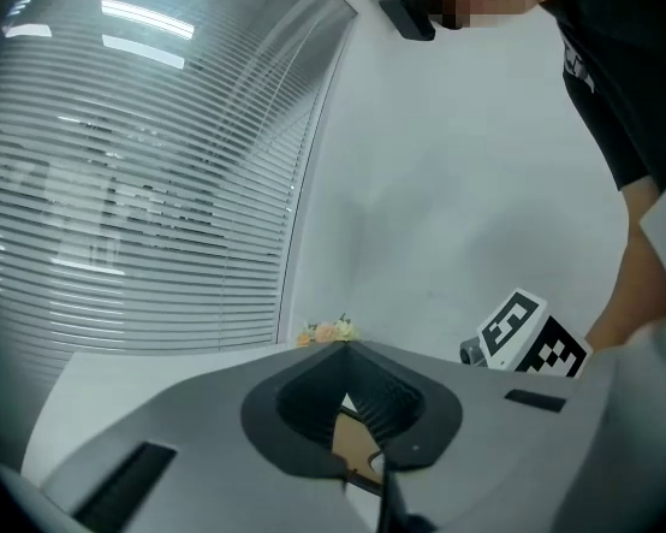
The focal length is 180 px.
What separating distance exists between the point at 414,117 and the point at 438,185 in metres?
0.360

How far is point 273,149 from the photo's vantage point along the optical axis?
45.2 centimetres

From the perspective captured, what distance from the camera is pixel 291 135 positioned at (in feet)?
1.558

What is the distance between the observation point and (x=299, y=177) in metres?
0.517

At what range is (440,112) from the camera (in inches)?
19.26

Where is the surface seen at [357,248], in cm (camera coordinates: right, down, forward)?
(10.0, -7.3, 73.0)

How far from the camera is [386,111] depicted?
663 millimetres

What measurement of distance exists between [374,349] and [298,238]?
0.494 metres

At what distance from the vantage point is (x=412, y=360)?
0.074 metres

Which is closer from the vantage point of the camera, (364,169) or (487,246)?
(487,246)

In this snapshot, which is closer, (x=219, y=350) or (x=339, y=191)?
(x=219, y=350)

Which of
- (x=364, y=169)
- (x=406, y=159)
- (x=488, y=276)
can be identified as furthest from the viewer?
(x=364, y=169)

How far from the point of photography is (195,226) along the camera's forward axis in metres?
0.364

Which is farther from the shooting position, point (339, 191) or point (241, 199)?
point (339, 191)

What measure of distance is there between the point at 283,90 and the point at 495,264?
0.826 meters

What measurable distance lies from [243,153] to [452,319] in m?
0.751

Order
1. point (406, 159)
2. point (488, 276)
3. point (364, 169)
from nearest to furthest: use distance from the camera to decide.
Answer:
point (488, 276), point (406, 159), point (364, 169)

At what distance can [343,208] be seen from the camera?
65.3cm

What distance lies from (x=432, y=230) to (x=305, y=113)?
57.5 centimetres

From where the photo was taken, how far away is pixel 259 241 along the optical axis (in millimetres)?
477

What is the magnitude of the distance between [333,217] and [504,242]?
1.800 ft

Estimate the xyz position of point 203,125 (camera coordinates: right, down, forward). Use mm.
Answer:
(-320, -326, 317)

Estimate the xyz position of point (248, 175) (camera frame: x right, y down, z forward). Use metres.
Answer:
(-0.227, -0.235, 0.424)
